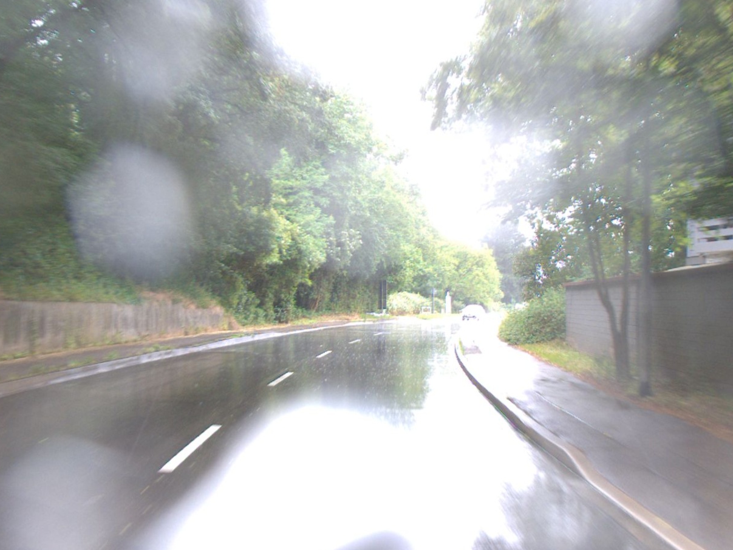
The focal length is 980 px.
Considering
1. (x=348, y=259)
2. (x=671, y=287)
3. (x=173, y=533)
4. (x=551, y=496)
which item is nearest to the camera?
(x=173, y=533)

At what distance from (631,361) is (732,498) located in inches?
388

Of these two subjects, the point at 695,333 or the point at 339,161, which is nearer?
the point at 695,333

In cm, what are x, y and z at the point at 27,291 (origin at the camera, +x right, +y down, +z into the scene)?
(-753, 34, 2162)

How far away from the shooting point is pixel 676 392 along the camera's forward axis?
47.9 feet

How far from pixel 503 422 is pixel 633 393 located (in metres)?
3.04

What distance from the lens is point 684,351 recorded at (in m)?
16.3

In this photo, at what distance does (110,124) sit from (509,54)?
2655 centimetres

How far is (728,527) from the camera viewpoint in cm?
668

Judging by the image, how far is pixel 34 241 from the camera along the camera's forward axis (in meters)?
21.6

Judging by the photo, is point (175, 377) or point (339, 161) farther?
point (339, 161)

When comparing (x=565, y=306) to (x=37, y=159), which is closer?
(x=37, y=159)

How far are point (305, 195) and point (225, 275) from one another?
1552cm

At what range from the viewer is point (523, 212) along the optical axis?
54.0 feet

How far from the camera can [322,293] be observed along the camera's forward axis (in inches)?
2497

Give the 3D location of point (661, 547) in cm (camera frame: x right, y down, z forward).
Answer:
(191, 168, 636)

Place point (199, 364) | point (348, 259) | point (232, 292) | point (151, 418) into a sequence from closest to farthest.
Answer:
point (151, 418), point (199, 364), point (232, 292), point (348, 259)

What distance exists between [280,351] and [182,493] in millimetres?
46710

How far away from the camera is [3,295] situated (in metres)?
20.1

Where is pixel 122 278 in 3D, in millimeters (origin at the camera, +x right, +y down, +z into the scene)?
(-7868, 118, 31513)

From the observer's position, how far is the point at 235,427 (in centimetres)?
1169

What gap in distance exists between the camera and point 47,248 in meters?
25.1

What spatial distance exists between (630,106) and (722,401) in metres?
3.67
